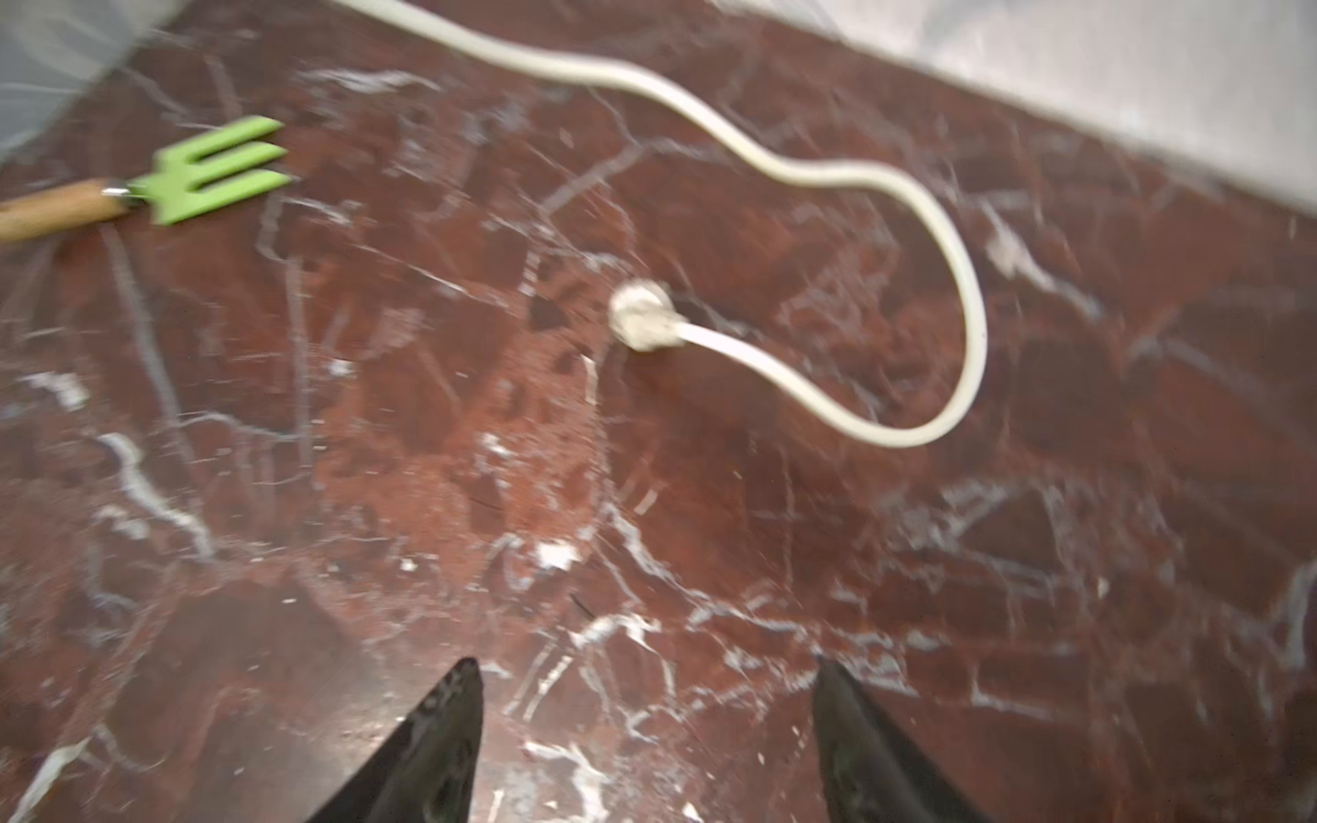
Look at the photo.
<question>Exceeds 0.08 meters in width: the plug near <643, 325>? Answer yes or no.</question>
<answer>No</answer>
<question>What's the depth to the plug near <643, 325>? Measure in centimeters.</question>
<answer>The plug near <643, 325> sits about 25.7 centimeters away.</answer>
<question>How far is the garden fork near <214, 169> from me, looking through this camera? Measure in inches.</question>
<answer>13.1 inches, roughly.</answer>
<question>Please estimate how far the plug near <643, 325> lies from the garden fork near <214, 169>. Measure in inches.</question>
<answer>roughly 13.4 inches</answer>
